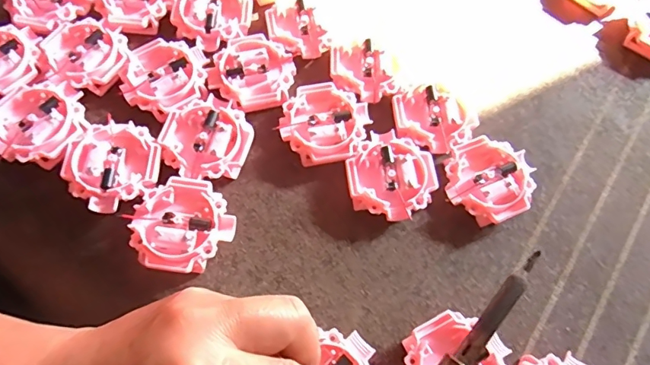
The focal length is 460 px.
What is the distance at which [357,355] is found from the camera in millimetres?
234

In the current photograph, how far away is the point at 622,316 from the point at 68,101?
351mm

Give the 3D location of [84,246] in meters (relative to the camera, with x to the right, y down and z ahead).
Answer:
(-0.137, 0.037, 0.262)

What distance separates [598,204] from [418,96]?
13.2cm

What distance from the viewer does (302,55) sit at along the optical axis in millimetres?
308

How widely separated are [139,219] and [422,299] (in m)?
0.165

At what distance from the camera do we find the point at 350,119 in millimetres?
284

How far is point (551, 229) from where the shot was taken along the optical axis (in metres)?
0.281

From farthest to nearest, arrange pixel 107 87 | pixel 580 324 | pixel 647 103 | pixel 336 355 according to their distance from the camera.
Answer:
pixel 647 103 > pixel 107 87 > pixel 580 324 > pixel 336 355

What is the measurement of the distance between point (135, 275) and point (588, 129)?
11.95 inches

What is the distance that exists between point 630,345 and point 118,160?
1.015 ft

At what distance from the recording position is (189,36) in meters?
0.305

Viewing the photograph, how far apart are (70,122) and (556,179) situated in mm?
302

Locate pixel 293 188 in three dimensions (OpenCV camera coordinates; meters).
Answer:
(-0.019, 0.004, 0.280)

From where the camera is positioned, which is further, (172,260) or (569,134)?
(569,134)

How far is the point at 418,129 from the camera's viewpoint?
28.7 centimetres

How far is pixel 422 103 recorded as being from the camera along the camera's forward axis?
0.295 m

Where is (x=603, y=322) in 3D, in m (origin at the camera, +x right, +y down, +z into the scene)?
(0.159, 0.080, 0.261)

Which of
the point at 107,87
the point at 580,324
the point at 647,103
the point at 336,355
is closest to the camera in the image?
the point at 336,355

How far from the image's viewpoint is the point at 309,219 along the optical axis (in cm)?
27.3

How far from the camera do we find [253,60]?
0.972 ft

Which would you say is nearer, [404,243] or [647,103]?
[404,243]
